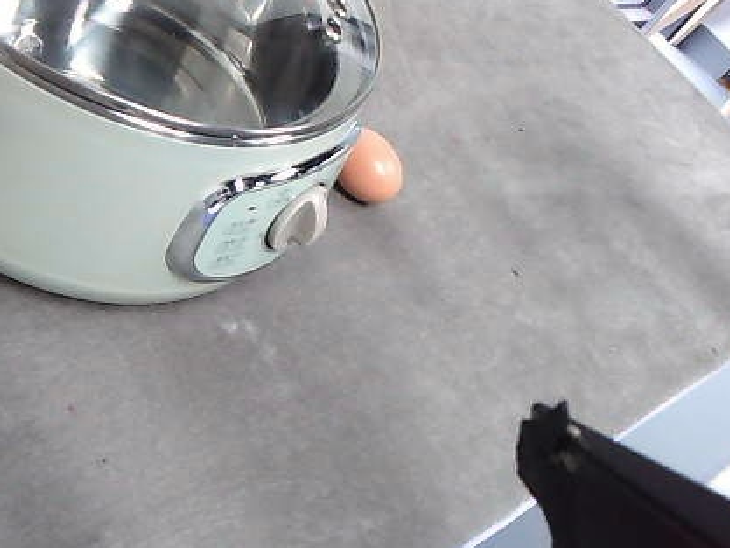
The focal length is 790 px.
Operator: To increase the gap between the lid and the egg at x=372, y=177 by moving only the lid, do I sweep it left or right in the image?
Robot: Left.
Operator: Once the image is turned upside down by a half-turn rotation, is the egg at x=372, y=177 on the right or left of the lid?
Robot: Left.
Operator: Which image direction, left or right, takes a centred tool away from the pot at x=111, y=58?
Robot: Right.
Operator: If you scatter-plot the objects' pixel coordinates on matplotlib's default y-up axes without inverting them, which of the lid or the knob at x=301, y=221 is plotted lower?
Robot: The lid.
